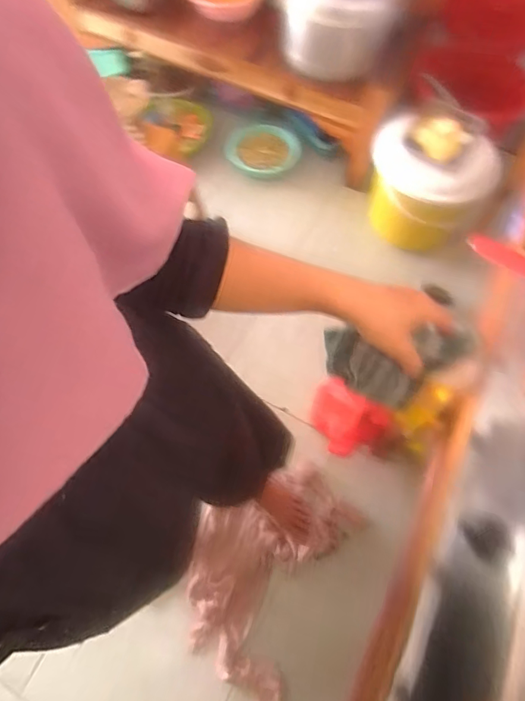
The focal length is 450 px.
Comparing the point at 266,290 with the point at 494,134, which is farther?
the point at 494,134

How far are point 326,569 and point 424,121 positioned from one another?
48.12 inches

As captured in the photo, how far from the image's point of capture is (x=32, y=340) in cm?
17.8

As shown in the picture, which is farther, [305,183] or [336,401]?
[305,183]

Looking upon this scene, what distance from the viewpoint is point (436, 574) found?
0.561m

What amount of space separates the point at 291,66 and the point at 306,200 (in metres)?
0.521

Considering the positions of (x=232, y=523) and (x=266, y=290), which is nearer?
(x=266, y=290)

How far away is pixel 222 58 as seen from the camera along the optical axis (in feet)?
4.616

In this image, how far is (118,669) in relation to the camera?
3.940ft

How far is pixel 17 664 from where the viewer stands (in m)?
1.161

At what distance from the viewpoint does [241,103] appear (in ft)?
5.513

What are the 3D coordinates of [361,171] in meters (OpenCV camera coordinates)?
(0.365, -0.671, 1.540)

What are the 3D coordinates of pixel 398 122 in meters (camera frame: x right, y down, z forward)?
(0.413, -0.699, 1.239)

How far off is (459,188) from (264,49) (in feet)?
2.552

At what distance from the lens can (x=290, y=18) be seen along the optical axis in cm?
115.0

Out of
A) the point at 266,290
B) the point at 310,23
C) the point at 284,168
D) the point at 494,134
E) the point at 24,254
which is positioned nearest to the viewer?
the point at 24,254

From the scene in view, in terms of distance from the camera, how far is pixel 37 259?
177mm

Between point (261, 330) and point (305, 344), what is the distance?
0.131 m

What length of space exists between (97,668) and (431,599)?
945 mm

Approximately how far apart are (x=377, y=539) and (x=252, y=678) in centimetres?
39.1

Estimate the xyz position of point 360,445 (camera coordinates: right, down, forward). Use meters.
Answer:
(0.257, 0.220, 1.232)

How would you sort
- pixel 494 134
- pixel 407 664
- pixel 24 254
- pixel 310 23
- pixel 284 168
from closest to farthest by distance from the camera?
pixel 24 254
pixel 407 664
pixel 310 23
pixel 494 134
pixel 284 168

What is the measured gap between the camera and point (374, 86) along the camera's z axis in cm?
125.7
